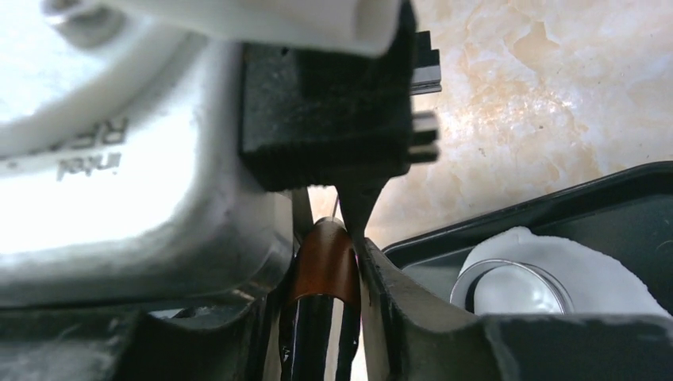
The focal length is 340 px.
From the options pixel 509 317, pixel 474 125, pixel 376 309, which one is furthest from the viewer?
pixel 474 125

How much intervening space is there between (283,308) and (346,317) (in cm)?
2.0

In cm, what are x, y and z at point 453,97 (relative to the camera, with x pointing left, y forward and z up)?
(-10.4, 30.4, 8.5)

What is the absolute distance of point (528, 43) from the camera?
0.274 meters

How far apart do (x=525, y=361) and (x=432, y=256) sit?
264 millimetres

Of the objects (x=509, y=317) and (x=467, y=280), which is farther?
(x=467, y=280)

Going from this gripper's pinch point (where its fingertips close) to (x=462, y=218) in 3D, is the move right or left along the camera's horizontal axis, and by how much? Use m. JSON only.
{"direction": "right", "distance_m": 0.106}

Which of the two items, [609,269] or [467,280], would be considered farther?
[467,280]

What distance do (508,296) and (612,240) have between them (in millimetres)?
74

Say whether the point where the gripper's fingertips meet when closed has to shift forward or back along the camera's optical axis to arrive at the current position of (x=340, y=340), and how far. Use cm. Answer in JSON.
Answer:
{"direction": "back", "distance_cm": 5.2}

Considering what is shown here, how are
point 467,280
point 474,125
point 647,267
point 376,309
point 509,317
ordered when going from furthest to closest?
point 474,125
point 467,280
point 647,267
point 376,309
point 509,317

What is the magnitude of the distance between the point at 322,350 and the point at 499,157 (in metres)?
0.231

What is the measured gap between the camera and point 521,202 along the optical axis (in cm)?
25.4

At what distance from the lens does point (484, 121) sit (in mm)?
283

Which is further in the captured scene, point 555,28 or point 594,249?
point 555,28

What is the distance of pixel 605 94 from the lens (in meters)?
0.236

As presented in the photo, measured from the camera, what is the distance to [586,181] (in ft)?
0.763

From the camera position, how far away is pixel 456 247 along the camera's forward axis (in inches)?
10.74

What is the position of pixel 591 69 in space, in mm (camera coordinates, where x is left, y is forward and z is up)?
(-183, 243, 89)

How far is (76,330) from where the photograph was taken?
0.106 ft

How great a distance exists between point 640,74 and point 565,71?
4.3cm

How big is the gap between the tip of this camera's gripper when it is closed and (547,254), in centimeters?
17.5

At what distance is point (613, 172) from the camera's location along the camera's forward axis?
225mm

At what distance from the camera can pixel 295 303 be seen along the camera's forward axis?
0.101 m

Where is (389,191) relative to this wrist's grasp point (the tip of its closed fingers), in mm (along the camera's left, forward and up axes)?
(-54, 176, 22)

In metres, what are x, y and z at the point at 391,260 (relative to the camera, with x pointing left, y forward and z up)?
(-0.047, 0.297, -0.059)

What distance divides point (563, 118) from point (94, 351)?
29.5 cm
